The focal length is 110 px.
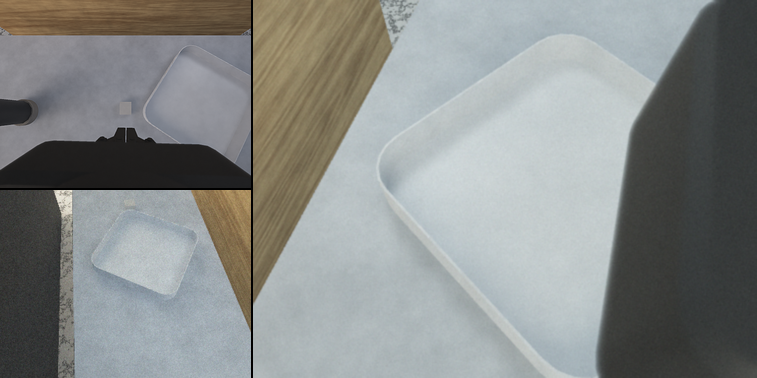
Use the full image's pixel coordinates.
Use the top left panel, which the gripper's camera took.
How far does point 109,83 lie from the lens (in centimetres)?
39.6

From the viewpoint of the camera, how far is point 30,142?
1.206 ft

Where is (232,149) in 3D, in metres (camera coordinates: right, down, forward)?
(0.333, 0.171, 0.334)

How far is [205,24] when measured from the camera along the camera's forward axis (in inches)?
26.54

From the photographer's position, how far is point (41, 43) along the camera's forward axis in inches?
16.83

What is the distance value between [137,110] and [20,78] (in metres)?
0.45

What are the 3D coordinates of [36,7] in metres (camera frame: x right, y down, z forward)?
(-0.480, -0.463, 0.582)

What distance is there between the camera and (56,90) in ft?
1.30

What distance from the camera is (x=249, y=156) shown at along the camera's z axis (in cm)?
35.0

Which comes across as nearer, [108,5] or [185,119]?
[185,119]

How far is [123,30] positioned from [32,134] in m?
0.74

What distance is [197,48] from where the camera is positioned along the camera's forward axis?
37.8 centimetres

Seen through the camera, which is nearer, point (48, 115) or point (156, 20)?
point (48, 115)

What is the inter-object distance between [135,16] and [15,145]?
804 millimetres

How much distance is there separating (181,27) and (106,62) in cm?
61.1

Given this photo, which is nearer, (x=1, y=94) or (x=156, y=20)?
(x=1, y=94)

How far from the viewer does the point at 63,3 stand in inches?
21.84
